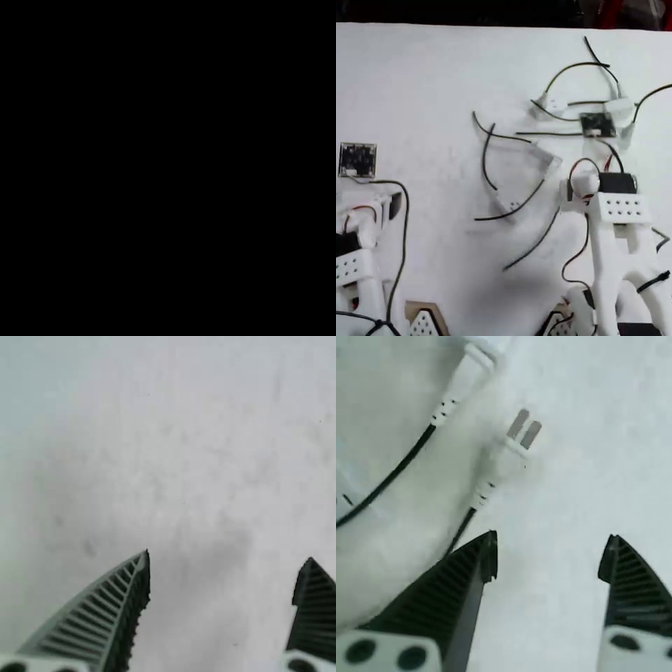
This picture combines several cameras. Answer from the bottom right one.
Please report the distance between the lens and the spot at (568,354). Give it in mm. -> 159 mm
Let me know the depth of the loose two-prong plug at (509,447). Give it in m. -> 0.169 m
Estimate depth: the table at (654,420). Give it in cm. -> 16.2 cm
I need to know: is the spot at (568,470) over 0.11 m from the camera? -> yes
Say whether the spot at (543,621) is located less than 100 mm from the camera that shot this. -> no
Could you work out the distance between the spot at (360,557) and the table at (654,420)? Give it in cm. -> 17.7 cm
